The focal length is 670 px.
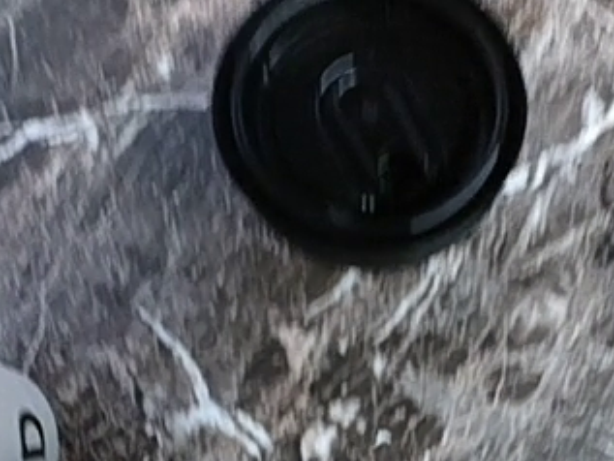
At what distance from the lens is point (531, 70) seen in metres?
0.23

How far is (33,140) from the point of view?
0.27 meters

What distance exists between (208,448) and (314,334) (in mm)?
57

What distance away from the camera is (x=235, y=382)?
0.23 meters

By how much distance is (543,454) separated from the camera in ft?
0.67

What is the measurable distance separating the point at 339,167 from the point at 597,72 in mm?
113

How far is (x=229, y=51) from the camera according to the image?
7.59 inches

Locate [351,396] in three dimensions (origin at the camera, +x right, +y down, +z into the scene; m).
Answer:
(0.015, 0.056, 0.222)

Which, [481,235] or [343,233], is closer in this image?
[343,233]

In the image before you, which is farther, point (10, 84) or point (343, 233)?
point (10, 84)

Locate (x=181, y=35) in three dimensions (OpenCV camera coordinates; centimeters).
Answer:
(-5.2, -8.2, 26.7)

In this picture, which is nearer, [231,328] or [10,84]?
[231,328]

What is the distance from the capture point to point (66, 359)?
246mm

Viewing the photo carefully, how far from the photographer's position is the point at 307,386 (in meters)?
0.23

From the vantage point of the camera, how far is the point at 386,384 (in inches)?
8.68

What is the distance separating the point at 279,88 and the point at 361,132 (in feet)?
0.09

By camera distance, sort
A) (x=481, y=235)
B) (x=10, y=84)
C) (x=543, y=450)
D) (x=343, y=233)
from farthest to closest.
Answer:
(x=10, y=84) → (x=481, y=235) → (x=543, y=450) → (x=343, y=233)

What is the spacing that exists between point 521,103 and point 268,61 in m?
0.07

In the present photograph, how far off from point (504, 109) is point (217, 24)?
134 millimetres

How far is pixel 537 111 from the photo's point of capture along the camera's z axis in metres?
0.23

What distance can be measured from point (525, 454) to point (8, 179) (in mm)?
235

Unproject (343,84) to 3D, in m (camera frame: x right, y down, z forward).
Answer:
(0.011, -0.044, 0.198)

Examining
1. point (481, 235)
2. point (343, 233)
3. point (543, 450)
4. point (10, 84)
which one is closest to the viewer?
point (343, 233)
